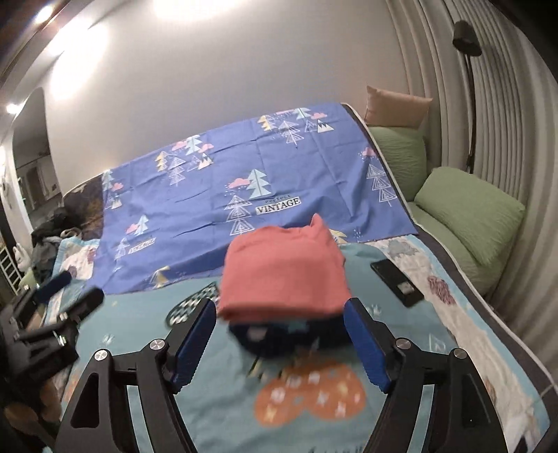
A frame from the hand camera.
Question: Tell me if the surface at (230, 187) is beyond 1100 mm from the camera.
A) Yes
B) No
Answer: B

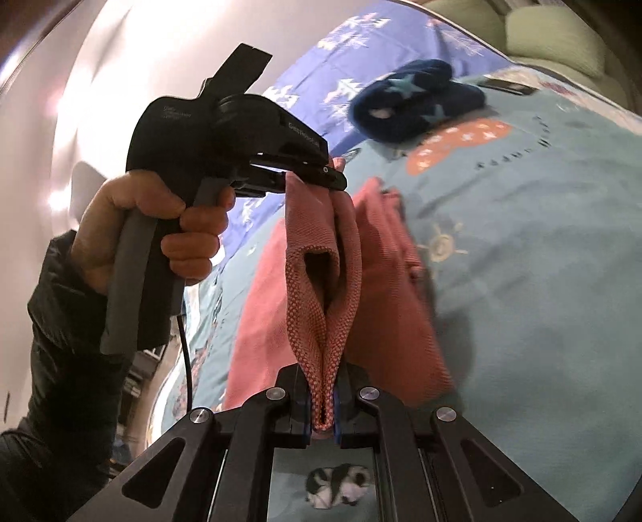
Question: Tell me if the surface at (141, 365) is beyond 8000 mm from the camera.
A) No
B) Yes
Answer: A

